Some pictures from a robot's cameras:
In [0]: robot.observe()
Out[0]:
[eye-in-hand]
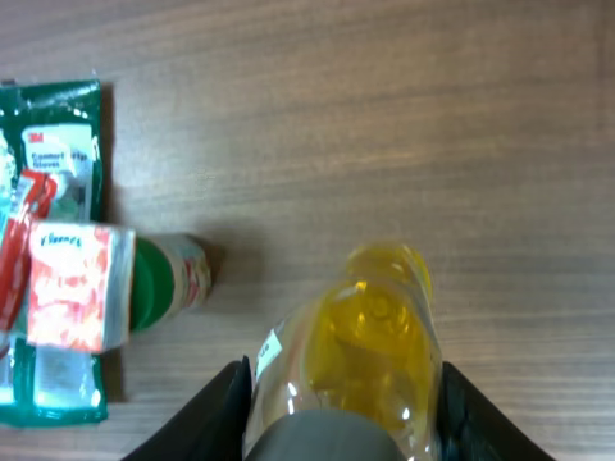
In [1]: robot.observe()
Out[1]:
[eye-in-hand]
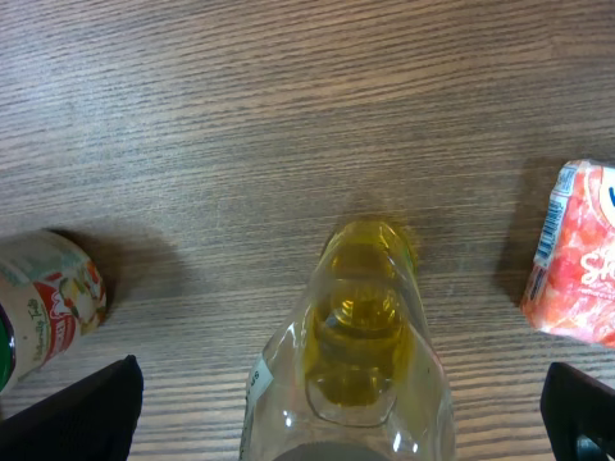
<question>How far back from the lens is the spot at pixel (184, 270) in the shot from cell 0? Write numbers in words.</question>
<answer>Thirty-one centimetres.</answer>
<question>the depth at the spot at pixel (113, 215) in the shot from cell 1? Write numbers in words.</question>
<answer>Twenty-two centimetres.</answer>
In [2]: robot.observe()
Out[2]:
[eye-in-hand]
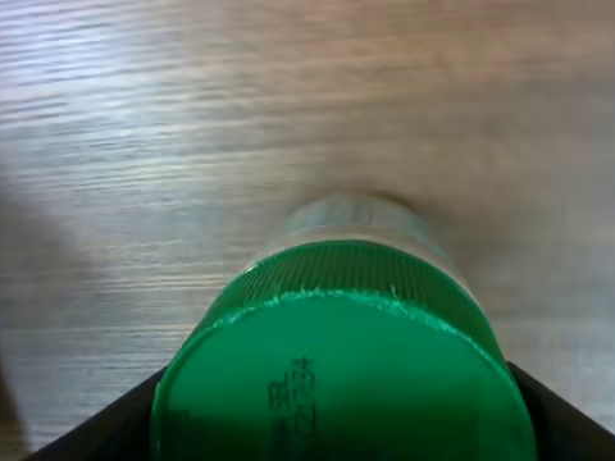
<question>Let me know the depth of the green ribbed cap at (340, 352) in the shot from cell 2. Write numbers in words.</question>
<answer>Seven centimetres.</answer>
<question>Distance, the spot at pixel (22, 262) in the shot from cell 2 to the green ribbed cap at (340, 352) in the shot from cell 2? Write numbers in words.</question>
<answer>Sixteen centimetres.</answer>
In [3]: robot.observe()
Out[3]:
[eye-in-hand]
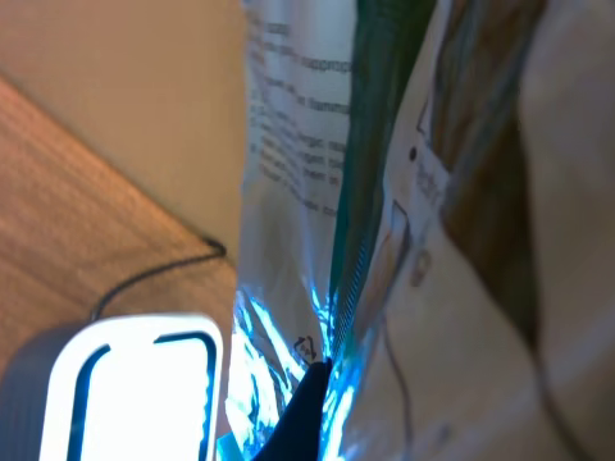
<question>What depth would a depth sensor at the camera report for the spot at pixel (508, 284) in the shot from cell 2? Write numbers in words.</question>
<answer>Fourteen centimetres.</answer>
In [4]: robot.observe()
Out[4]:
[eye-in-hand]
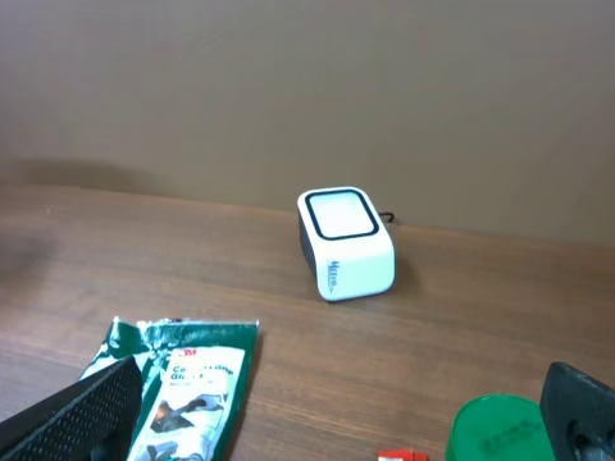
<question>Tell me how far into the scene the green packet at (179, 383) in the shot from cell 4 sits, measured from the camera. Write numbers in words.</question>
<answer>Thirty-three centimetres.</answer>
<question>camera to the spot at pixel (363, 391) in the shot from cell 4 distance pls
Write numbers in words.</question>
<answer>Thirty-three centimetres.</answer>
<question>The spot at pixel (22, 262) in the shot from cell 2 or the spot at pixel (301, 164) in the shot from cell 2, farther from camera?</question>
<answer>The spot at pixel (22, 262) in the shot from cell 2.</answer>
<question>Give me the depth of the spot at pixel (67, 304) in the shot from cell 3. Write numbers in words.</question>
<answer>Twenty-six centimetres.</answer>
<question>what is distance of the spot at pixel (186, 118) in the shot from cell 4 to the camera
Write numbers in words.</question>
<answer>Sixty-eight centimetres.</answer>
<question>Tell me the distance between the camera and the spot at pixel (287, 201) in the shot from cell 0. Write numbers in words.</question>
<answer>Thirty-three centimetres.</answer>
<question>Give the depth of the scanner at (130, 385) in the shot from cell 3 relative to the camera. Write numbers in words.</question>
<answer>Nineteen centimetres.</answer>
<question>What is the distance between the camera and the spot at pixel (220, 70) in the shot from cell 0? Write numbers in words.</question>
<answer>Thirty-five centimetres.</answer>
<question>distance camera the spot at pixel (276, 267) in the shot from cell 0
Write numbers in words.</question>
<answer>Thirty-four centimetres.</answer>
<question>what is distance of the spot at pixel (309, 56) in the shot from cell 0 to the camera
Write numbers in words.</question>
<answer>Thirty-three centimetres.</answer>
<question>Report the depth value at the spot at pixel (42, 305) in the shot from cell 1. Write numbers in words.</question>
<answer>Nineteen centimetres.</answer>
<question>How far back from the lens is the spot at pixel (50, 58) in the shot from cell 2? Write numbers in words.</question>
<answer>Fifteen centimetres.</answer>
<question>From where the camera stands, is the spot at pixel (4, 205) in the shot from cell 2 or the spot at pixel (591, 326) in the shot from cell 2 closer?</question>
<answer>The spot at pixel (591, 326) in the shot from cell 2.</answer>
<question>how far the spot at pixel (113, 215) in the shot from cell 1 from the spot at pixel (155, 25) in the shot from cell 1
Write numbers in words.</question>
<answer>Ten centimetres.</answer>
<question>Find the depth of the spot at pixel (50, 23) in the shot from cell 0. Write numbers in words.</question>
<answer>Thirty-eight centimetres.</answer>
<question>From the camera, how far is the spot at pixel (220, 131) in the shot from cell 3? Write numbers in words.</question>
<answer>Twenty-seven centimetres.</answer>
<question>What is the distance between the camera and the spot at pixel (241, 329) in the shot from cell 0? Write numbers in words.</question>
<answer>Thirty-five centimetres.</answer>
